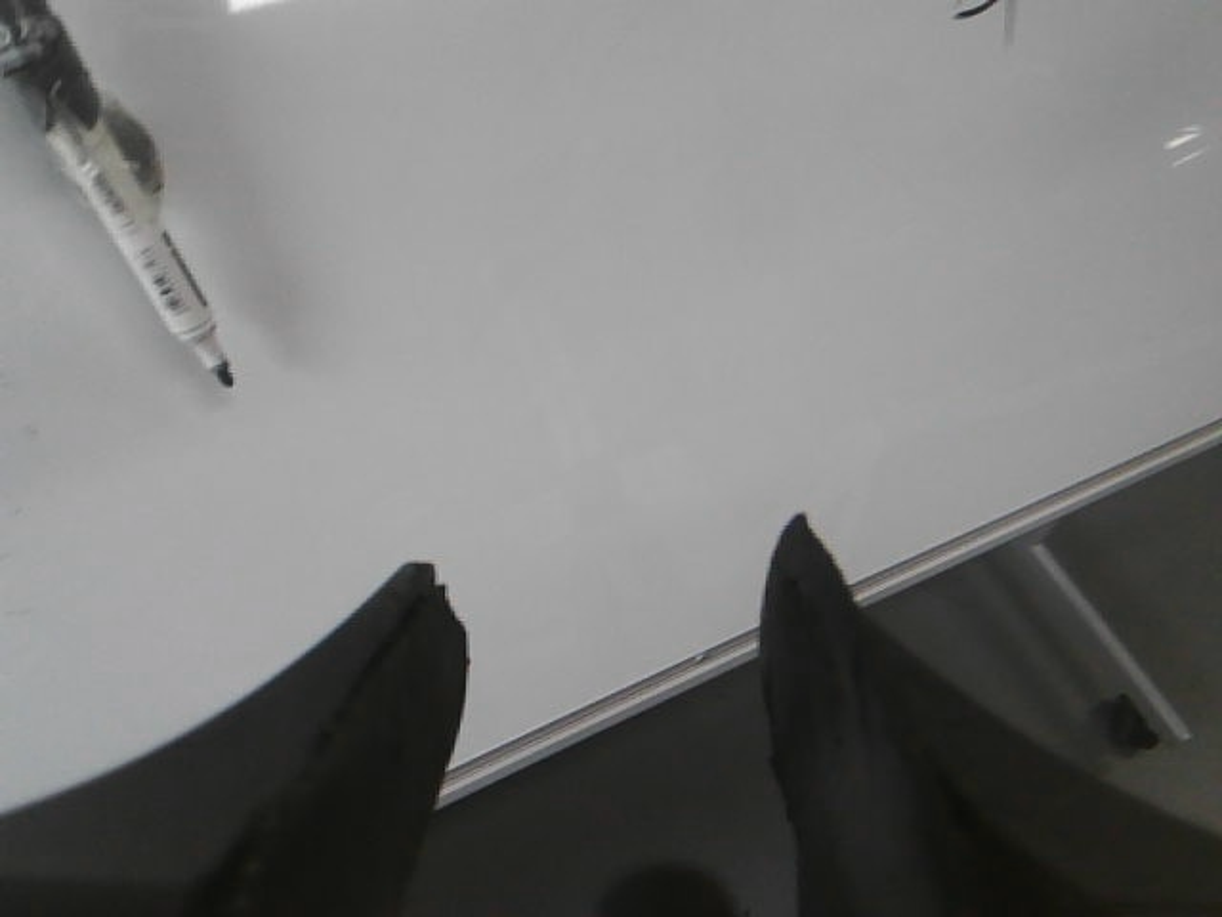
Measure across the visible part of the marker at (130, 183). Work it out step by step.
True span ≈ 2.4 cm
Edges: (95, 207), (159, 165)
Apparent span = √((159 − 95)² + (207 − 165)²) = 77 px
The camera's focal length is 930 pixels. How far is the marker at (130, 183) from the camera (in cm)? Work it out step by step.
Depth = focal length × true span ÷ apparent span = 930 × 2.4 ÷ 77 = 29.0 cm
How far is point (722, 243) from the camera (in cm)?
41.1
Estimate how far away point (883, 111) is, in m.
0.420
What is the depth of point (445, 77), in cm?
34.4
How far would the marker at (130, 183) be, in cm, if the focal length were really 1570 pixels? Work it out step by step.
Depth = focal length × true span ÷ apparent span = 1570 × 2.4 ÷ 77 = 48.9 cm
